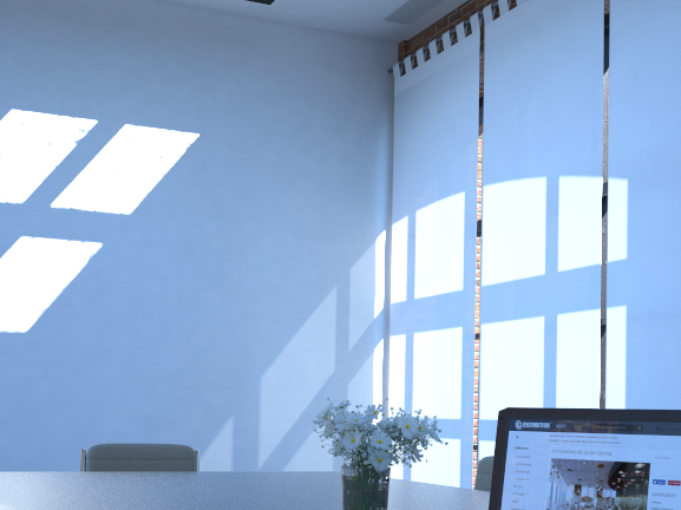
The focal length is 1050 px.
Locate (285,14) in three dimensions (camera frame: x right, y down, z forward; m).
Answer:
(-0.41, -1.75, 7.92)

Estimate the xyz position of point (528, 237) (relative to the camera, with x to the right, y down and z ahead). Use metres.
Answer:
(1.14, -0.10, 6.46)

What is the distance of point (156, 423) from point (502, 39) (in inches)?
137

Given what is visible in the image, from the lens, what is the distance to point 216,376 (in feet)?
24.5

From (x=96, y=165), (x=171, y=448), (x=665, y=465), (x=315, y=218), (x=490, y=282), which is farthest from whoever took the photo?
(x=315, y=218)

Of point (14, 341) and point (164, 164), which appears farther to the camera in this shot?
point (164, 164)

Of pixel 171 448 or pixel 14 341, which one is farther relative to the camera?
pixel 14 341

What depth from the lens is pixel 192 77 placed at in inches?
304

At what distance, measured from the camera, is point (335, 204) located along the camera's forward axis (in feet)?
26.4

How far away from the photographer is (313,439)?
304 inches

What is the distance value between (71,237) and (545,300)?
323 centimetres

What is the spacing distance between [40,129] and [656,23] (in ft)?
13.2

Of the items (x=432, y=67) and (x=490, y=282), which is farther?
(x=432, y=67)

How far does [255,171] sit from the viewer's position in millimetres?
7818

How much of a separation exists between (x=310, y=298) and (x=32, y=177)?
2175 mm

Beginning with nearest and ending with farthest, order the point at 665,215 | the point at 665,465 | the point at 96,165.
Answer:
the point at 665,465 → the point at 665,215 → the point at 96,165

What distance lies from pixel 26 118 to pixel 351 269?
2.59 meters

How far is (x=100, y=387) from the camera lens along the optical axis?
280 inches

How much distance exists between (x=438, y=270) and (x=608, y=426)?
5899 mm

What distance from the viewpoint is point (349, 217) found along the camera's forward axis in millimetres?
8097

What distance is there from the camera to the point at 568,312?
6.02 meters

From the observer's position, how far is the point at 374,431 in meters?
2.42

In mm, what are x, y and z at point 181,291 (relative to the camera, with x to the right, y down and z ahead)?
(-1137, 257, 7456)
